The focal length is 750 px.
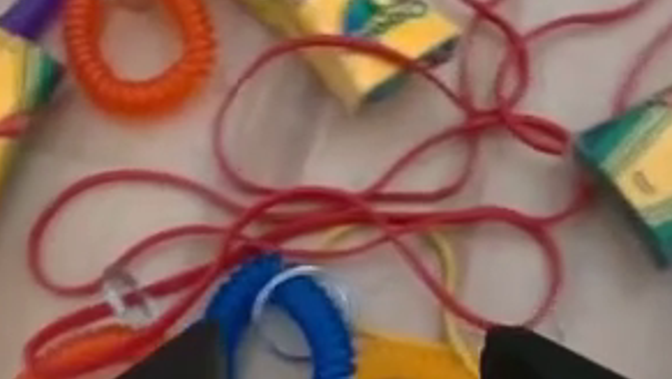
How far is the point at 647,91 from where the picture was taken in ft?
0.68

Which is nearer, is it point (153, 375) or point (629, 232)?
point (153, 375)

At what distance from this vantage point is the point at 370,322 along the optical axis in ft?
0.61

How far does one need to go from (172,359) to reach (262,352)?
0.10m

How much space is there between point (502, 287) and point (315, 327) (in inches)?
1.95

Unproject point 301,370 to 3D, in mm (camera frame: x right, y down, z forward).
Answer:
(-9, 45, 183)

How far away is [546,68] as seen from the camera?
21.2cm

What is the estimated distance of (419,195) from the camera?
198 millimetres

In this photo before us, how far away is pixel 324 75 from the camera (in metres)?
0.20

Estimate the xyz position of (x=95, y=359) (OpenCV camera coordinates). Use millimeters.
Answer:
(-56, 39, 168)

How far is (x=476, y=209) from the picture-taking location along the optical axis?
19.4 centimetres

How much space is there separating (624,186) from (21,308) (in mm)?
153

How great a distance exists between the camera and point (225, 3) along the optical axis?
221 mm

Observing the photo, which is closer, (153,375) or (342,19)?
(153,375)

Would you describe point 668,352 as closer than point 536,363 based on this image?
No

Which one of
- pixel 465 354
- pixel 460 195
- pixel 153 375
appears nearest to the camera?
pixel 153 375

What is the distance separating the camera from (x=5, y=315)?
18.9 centimetres

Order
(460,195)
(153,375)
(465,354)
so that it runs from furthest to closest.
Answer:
(460,195) > (465,354) > (153,375)

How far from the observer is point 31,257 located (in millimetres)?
194

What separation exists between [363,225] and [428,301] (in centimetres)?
2.6

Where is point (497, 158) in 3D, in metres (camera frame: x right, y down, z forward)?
(0.042, -0.008, 0.202)

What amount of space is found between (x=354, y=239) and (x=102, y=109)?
0.08 m
